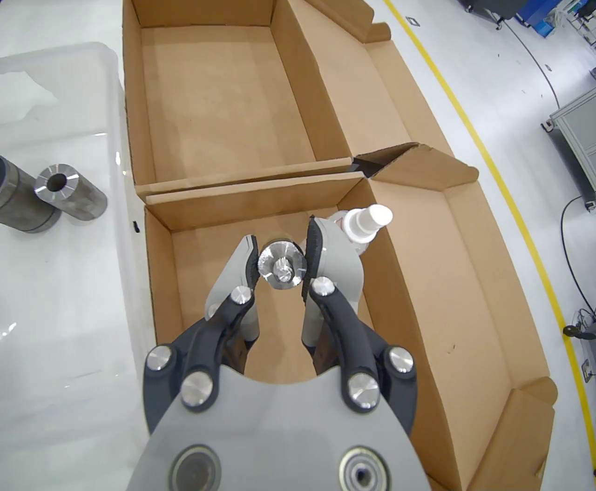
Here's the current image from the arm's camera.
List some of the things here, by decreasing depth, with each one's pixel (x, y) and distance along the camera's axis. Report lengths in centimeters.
- open cardboard box: [220, 92]; 30.6 cm
- open cardboard box: [442, 284]; 25.1 cm
- white spray bottle: [361, 226]; 14.9 cm

